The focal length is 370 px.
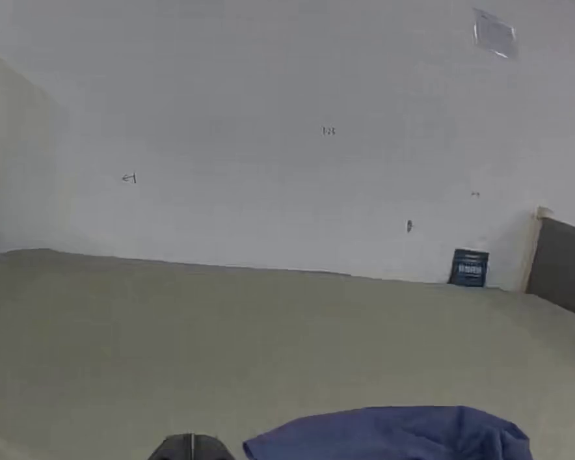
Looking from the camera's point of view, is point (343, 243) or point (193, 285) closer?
point (193, 285)

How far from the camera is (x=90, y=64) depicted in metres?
1.038

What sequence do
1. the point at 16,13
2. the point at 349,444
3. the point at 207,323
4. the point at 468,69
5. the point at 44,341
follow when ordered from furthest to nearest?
the point at 468,69, the point at 16,13, the point at 207,323, the point at 44,341, the point at 349,444

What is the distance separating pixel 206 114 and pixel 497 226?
1179 mm

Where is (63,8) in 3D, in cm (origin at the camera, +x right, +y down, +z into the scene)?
(-70.0, -80.8, 97.4)

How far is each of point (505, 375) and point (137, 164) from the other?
46.74 inches

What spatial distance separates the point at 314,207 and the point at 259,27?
24.52 inches

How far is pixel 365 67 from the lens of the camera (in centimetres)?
118.5

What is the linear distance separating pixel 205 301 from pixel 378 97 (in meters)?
0.883

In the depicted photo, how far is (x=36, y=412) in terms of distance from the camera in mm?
380

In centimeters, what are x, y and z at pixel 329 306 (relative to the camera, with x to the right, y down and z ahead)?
(11.2, 19.4, 94.3)

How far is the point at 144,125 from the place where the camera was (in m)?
1.113

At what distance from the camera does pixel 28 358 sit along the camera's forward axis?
493mm

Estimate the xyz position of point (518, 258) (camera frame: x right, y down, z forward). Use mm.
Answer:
(1009, 83, 1429)

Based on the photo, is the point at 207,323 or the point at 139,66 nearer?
the point at 207,323

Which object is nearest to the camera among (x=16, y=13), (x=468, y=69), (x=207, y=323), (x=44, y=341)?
(x=44, y=341)

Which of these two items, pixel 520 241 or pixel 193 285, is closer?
pixel 193 285

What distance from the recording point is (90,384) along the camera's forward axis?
47.1 cm

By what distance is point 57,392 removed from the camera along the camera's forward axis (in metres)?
0.433

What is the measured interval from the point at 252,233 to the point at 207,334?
0.572m

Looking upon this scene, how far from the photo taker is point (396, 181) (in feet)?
4.202

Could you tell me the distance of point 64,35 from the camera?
3.275ft

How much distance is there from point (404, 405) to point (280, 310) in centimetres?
40.6
